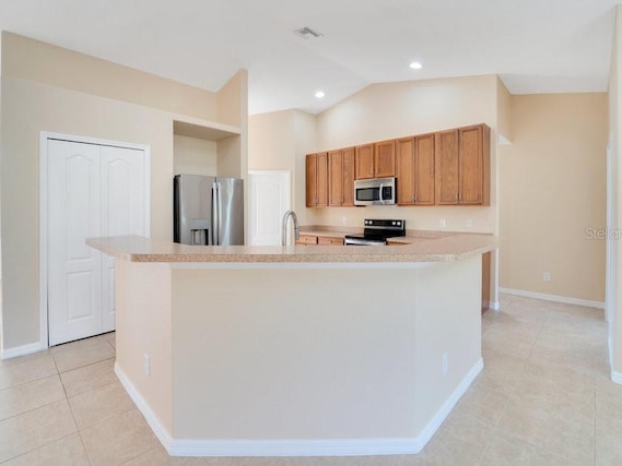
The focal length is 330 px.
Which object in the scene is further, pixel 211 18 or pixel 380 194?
pixel 380 194

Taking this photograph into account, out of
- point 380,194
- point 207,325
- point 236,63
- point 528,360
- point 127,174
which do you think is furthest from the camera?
point 380,194

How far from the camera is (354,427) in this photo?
1.75m

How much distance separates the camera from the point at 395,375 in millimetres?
1753

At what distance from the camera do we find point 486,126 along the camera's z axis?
13.9 ft

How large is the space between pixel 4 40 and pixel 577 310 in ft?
22.8

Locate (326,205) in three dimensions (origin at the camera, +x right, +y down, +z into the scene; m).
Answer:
(0.27, -0.49, 5.88)

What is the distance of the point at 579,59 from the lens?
11.5 ft

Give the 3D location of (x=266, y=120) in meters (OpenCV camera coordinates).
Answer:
(-0.84, -2.10, 6.14)

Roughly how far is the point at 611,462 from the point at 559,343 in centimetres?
180

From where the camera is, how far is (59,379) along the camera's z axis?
2.49 meters

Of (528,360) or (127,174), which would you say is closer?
(528,360)

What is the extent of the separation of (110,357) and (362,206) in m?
4.12

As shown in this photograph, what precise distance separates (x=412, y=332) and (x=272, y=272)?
80 centimetres

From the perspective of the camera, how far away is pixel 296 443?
1731mm

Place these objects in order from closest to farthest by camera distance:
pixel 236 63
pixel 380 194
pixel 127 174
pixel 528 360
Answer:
pixel 528 360
pixel 127 174
pixel 236 63
pixel 380 194

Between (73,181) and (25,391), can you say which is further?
(73,181)

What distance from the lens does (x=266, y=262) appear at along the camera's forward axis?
5.08ft

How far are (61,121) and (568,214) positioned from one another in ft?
20.0

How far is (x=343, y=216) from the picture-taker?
598 centimetres

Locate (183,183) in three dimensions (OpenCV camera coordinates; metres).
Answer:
(-1.47, -0.57, 3.75)

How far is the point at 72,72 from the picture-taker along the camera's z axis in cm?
340

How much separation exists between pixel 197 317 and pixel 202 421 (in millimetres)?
567
